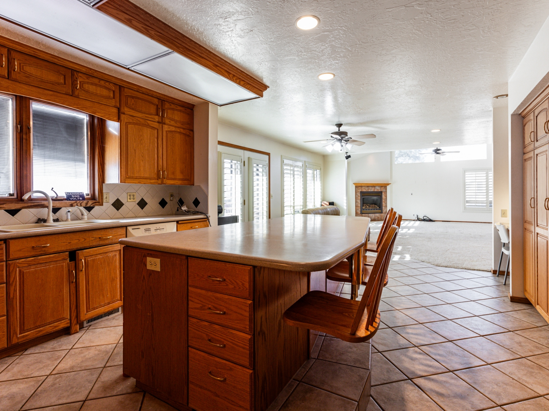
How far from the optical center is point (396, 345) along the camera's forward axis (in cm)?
205

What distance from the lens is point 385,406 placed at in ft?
4.81

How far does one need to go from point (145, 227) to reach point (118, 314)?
33.1 inches

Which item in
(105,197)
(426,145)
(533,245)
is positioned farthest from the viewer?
(426,145)

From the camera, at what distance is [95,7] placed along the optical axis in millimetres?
1648

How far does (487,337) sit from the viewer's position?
2139 mm

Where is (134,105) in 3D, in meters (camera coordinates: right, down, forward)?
(-1.49, -1.07, 3.06)

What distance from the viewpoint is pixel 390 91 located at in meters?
3.34

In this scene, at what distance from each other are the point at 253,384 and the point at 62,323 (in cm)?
187

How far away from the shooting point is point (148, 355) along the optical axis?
4.97 feet

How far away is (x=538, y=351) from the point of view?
6.31 feet

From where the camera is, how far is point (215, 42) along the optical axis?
226 cm

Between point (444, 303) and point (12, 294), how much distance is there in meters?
3.60

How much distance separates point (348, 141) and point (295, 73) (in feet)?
8.70

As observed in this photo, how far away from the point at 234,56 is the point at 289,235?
1.72 meters

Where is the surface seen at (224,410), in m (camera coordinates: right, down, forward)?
(-0.22, 0.91, 1.27)

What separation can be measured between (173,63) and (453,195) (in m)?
10.1

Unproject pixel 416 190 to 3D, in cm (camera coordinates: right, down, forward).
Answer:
(516, -53, 1019)

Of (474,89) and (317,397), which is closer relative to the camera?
(317,397)

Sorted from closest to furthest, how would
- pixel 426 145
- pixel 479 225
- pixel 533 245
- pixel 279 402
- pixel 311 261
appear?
pixel 311 261 → pixel 279 402 → pixel 533 245 → pixel 426 145 → pixel 479 225

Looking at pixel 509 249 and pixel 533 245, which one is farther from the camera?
pixel 509 249

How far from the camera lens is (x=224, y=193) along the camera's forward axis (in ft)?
15.8

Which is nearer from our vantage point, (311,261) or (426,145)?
(311,261)
